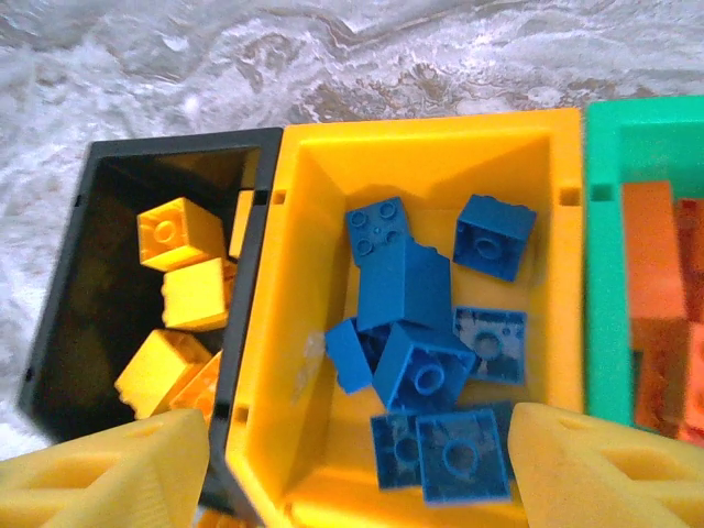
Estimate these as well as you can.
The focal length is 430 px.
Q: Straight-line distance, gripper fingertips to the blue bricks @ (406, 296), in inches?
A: 3.8 in
